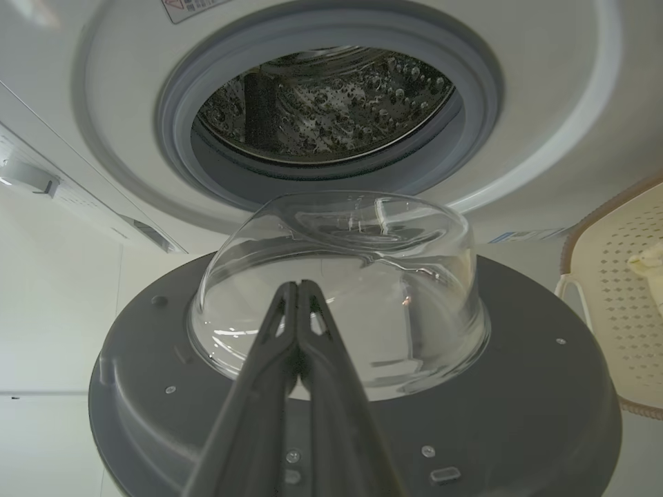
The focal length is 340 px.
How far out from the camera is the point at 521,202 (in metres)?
0.500

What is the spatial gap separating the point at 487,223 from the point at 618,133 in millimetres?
245

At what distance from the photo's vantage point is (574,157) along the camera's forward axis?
1.260 ft

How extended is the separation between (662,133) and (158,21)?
1.416 feet

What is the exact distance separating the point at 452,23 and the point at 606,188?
340 mm

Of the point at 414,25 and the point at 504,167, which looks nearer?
the point at 414,25

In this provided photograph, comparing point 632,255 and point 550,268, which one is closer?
point 632,255

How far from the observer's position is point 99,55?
21.8 cm

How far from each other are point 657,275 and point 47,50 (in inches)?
25.64

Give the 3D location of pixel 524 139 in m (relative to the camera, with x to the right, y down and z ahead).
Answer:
(0.199, -0.113, 0.372)

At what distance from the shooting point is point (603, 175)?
1.348 ft

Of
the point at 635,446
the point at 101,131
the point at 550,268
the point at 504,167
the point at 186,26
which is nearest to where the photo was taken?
the point at 186,26

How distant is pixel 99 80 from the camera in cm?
23.9

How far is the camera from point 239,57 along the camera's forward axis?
238 mm

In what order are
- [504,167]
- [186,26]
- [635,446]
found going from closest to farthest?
[186,26] → [504,167] → [635,446]

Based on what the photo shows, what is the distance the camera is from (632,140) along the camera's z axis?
0.345 m

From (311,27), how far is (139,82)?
138 mm

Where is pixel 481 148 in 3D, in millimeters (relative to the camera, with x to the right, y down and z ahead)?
(160, -107, 383)

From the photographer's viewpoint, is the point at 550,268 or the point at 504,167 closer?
the point at 504,167

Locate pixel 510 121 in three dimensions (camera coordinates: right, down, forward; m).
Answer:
(0.168, -0.120, 0.338)

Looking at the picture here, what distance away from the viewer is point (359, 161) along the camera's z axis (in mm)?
452

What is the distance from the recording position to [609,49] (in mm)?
252

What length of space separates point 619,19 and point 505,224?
0.377m
